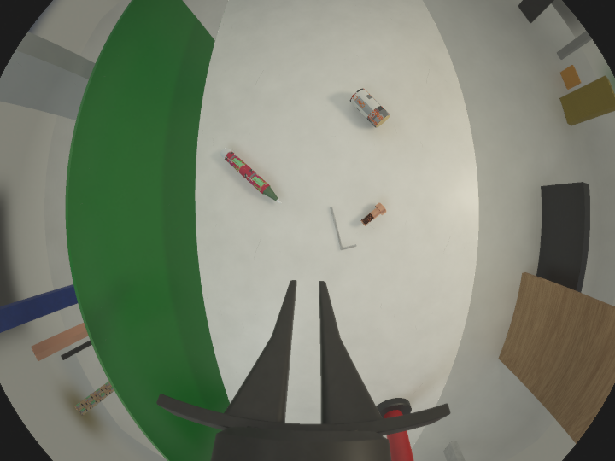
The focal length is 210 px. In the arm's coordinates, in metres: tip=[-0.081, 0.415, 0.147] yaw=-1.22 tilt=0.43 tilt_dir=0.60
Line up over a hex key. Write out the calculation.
Hex key: at (337, 232)
Where the gripper would land: (323, 243)
Error right in the image ≈ 0.023 m
Error up in the image ≈ 0.018 m
Image right, in the arm's axes = (cos(yaw), sin(yaw)) = (cos(-1.22), sin(-1.22)) = (0.344, -0.939)
Image up, in the arm's axes = (-sin(yaw), cos(yaw)) = (0.939, 0.344)
Move = error right × image right + error up × image up = 0.023 × (0.344, -0.939) + 0.018 × (0.939, 0.344) = (0.025, -0.015) m
New position = tip + move = (-0.081, 0.415) + (0.025, -0.015) = (-0.056, 0.400) m
Length of the move = √(0.025² + (-0.015)²) = 0.029 m
Lined up to begin with (within 0.02 m)? 0.029 ≥ 0.02, so no
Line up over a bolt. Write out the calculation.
Bolt: at (374, 213)
Where the gripper would land: (323, 243)
Error right in the image ≈ 0.076 m
Error up in the image ≈ 0.050 m
Image right, in the arm's axes = (cos(yaw), sin(yaw)) = (cos(-1.22), sin(-1.22)) = (0.344, -0.939)
Image up, in the arm's axes = (-sin(yaw), cos(yaw)) = (0.939, 0.344)
Move = error right × image right + error up × image up = 0.076 × (0.344, -0.939) + 0.050 × (0.939, 0.344) = (0.073, -0.054) m
New position = tip + move = (-0.081, 0.415) + (0.073, -0.054) = (-0.008, 0.361) m
Length of the move = √(0.073² + (-0.054)²) = 0.091 m
Lined up to begin with (within 0.02 m)? 0.091 ≥ 0.02, so no
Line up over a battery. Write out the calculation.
Battery: at (369, 107)
Where the gripper would land: (323, 243)
Error right in the image ≈ 0.067 m
Error up in the image ≈ 0.213 m
Image right, in the arm's axes = (cos(yaw), sin(yaw)) = (cos(-1.22), sin(-1.22)) = (0.344, -0.939)
Image up, in the arm's axes = (-sin(yaw), cos(yaw)) = (0.939, 0.344)
Move = error right × image right + error up × image up = 0.067 × (0.344, -0.939) + 0.213 × (0.939, 0.344) = (0.223, 0.010) m
New position = tip + move = (-0.081, 0.415) + (0.223, 0.010) = (0.142, 0.425) m
Length of the move = √(0.223² + 0.010²) = 0.223 m
Lined up to begin with (within 0.02 m)? 0.223 ≥ 0.02, so no
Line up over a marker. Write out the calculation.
Marker: at (248, 173)
Where the gripper would land: (323, 243)
Error right in the image ≈ -0.119 m
Error up in the image ≈ 0.108 m
Image right, in the arm's axes = (cos(yaw), sin(yaw)) = (cos(-1.22), sin(-1.22)) = (0.344, -0.939)
Image up, in the arm's axes = (-sin(yaw), cos(yaw)) = (0.939, 0.344)
Move = error right × image right + error up × image up = -0.119 × (0.344, -0.939) + 0.108 × (0.939, 0.344) = (0.060, 0.149) m
New position = tip + move = (-0.081, 0.415) + (0.060, 0.149) = (-0.021, 0.564) m
Length of the move = √(0.060² + 0.149²) = 0.161 m
Lined up to begin with (within 0.02 m)? 0.161 ≥ 0.02, so no
